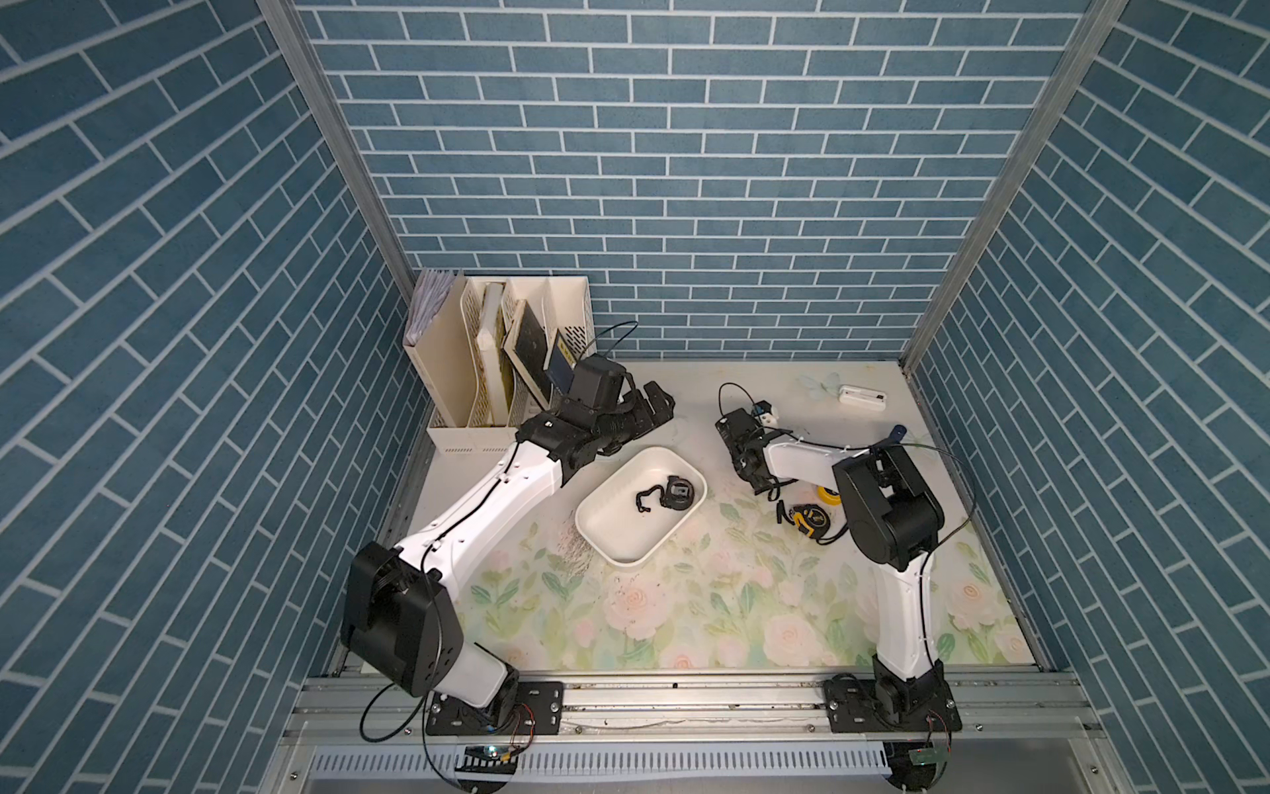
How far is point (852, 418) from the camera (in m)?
1.135
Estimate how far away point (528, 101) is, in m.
0.813
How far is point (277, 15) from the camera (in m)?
0.701
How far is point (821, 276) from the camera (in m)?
1.082
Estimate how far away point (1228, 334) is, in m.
0.569
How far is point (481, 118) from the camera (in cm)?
83.2
